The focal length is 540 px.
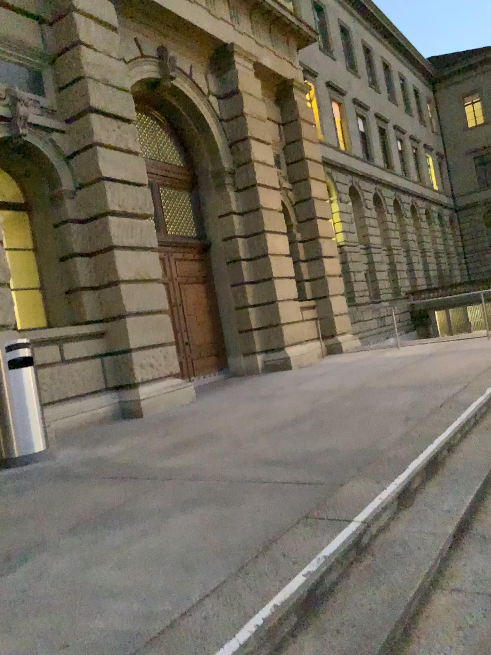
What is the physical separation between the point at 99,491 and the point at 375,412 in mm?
2466

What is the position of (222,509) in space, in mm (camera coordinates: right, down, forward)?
(-126, 1086, 3135)

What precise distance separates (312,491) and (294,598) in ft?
3.81

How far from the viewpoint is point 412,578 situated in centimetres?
230

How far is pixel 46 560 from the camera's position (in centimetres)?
274

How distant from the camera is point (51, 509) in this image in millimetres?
3672

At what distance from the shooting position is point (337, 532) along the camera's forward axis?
8.32 ft

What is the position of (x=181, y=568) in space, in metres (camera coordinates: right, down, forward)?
(-0.28, 1.10, 2.41)

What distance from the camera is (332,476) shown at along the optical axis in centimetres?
341

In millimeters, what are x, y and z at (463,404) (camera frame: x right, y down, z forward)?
(1907, 732, 4750)

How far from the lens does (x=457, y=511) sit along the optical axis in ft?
9.65

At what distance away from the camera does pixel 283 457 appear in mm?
4039

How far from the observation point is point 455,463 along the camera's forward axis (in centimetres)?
370

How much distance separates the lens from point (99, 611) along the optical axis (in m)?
2.14
